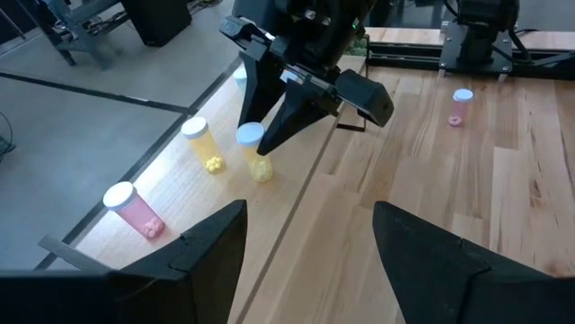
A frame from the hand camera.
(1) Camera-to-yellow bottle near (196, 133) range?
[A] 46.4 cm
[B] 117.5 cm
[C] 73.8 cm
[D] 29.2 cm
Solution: D
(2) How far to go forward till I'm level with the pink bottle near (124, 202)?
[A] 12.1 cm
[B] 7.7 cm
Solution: A
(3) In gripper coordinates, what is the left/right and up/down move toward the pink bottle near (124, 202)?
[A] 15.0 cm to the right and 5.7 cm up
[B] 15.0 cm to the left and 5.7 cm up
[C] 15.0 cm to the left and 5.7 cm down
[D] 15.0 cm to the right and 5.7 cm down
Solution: C
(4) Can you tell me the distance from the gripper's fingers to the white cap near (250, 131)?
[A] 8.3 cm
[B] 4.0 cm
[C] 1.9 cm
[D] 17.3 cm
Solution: D
